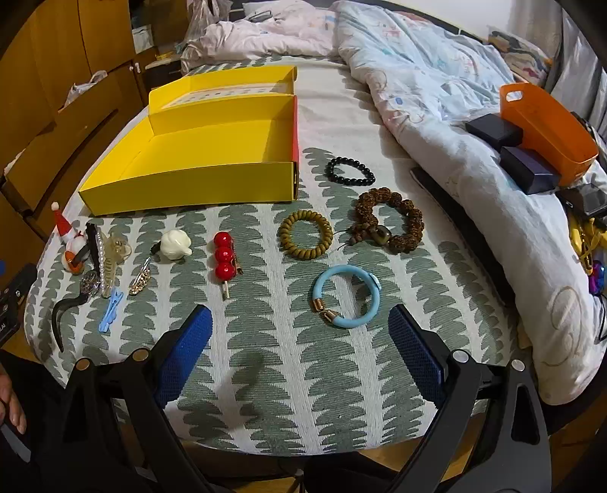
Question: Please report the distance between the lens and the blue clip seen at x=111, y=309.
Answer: The depth is 196 mm.

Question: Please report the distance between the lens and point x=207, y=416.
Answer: The depth is 158 mm.

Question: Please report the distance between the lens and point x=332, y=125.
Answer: The depth is 408 mm.

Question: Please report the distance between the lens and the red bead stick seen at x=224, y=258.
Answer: The depth is 226 mm.

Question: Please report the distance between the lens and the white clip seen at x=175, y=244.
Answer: The depth is 223 mm.

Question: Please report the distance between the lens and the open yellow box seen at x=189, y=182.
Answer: The depth is 241 mm.

